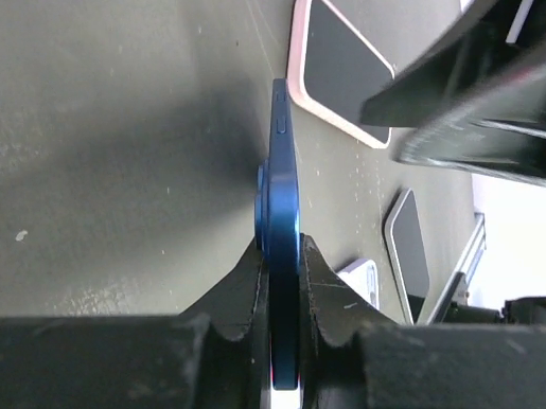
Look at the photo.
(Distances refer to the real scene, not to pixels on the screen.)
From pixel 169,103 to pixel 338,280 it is 12.6cm.
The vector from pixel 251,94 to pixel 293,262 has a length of 14.7cm.
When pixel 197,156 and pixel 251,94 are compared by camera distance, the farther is pixel 251,94.
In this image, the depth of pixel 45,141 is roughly 14.5cm.
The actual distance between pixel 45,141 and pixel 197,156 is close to 7.2cm.
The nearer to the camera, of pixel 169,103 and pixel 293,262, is pixel 293,262.
